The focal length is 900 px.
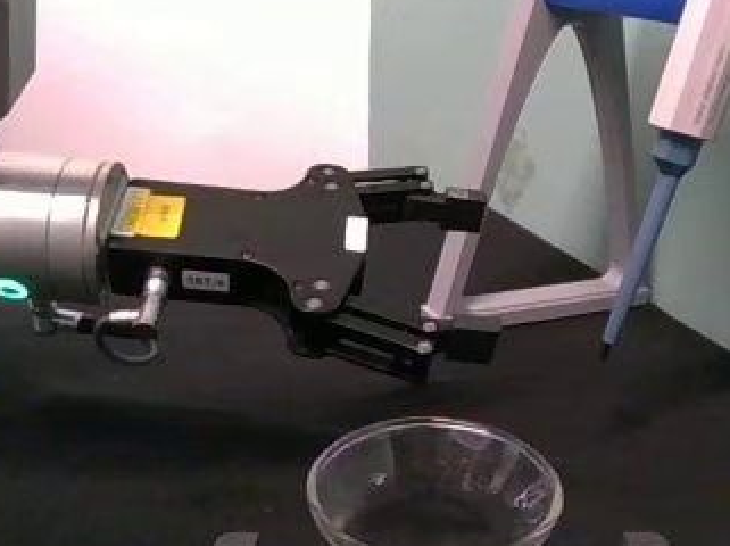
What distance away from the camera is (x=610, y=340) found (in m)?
0.403

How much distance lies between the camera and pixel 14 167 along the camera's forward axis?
0.335 metres

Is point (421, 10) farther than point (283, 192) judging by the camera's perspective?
Yes

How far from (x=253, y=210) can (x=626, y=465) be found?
0.720 ft

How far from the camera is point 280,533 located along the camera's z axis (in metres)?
0.375

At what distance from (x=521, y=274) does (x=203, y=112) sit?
518 mm

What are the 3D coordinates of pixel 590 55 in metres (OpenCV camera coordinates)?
(0.138, -0.133, 0.543)

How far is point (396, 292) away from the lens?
2.096 ft

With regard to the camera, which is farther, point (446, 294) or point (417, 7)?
point (417, 7)

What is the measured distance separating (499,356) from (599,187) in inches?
7.74

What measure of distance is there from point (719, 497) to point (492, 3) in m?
0.510

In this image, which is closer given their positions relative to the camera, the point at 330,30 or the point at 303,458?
the point at 303,458

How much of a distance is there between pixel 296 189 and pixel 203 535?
5.84 inches

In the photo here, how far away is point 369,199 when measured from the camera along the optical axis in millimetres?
378

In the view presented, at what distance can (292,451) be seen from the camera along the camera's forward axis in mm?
433

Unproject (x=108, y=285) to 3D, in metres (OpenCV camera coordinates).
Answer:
(-0.098, 0.005, 0.346)

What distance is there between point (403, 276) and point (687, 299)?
0.666 feet

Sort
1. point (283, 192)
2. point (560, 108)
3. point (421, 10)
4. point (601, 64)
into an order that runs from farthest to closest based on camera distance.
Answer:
point (421, 10) > point (560, 108) > point (601, 64) > point (283, 192)

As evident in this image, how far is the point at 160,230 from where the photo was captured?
34.0cm

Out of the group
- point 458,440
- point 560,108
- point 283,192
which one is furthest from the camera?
point 560,108

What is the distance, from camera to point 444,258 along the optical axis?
0.557 meters

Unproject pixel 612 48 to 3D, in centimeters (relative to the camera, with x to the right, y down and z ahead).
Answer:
(15.0, -13.6, 53.7)

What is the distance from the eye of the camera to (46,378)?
499 mm
